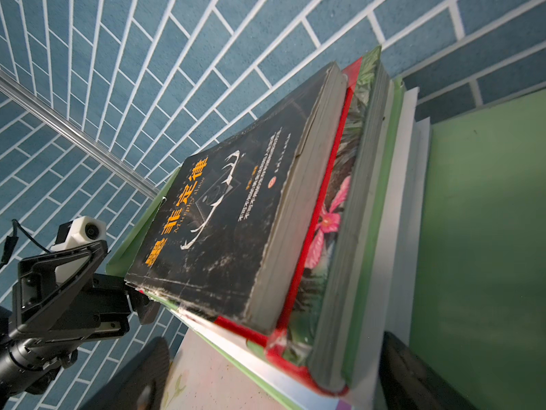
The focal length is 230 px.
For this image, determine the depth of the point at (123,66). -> approx. 44.1 centimetres
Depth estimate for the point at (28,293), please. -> approx. 17.8 centimetres
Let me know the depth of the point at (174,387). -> approx. 63.1 centimetres
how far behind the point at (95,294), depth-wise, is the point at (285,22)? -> approx. 5.5 centimetres
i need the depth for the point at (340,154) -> approx. 11.9 centimetres
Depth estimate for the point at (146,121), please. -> approx. 54.5 centimetres
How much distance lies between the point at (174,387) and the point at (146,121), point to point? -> approx. 67.7 centimetres
